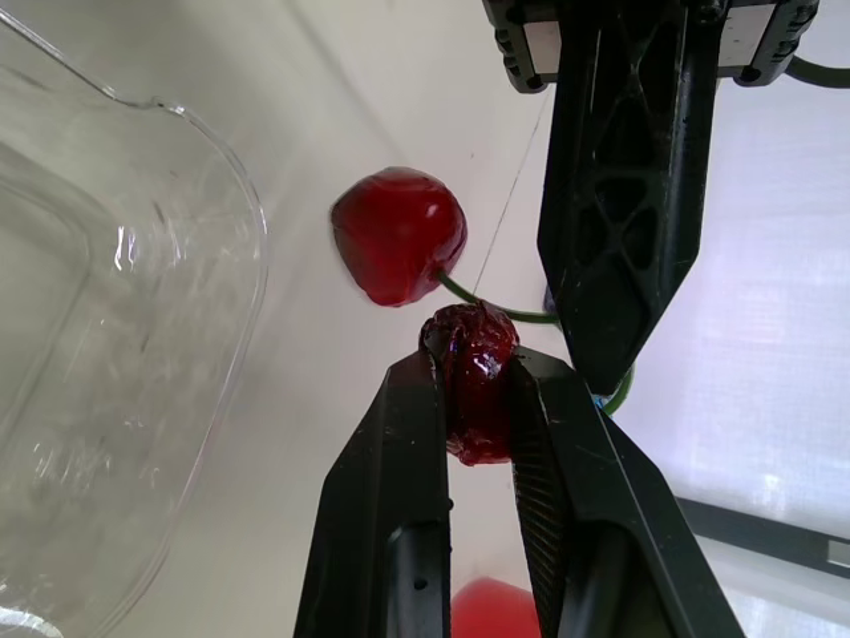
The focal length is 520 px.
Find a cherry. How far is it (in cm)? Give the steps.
Position in the image: (470, 338)
Edge pixels: (465, 305), (483, 463)
Size in pixels = √((483 − 465)² + (463 − 305)²) = 159 px
Real size ≈ 3.0 cm
Depth = focal length × real size / size in pixels = 520 × 3.0 / 159 = 9.8 cm
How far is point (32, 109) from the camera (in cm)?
17.2
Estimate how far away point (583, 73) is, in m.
0.10
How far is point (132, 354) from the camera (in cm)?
20.0
